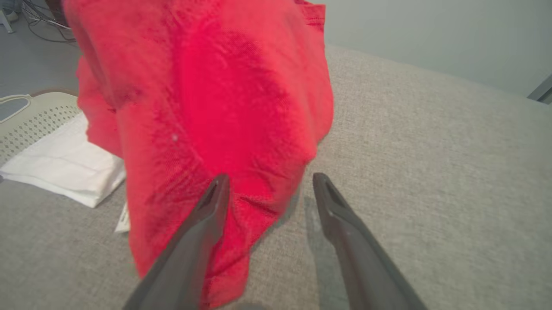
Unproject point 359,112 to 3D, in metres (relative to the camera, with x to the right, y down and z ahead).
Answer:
(0.066, -0.041, 0.166)

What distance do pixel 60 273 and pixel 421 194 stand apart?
191 mm

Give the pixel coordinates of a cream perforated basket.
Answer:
(29, 120)

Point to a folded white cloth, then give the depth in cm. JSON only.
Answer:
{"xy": [64, 165], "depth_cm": 12.5}

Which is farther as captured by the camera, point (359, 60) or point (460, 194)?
point (359, 60)

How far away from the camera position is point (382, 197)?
0.119 metres

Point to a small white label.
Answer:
(123,221)

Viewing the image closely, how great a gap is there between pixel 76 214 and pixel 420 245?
0.595 ft

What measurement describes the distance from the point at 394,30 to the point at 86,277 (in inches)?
24.88

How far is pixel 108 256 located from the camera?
0.322 ft

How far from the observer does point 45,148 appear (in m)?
0.137

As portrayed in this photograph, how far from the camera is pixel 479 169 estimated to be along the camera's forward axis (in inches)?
5.33

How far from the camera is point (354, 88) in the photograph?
0.188m

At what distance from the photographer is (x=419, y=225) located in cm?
11.0

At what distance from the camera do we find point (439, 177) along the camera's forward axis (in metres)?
0.130

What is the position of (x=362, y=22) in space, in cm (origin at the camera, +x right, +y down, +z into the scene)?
(19.9, -33.1, 47.9)

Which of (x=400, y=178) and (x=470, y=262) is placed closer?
(x=470, y=262)

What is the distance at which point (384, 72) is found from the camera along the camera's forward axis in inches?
8.46

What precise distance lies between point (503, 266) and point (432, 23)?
0.530m

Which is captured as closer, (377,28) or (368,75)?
(368,75)
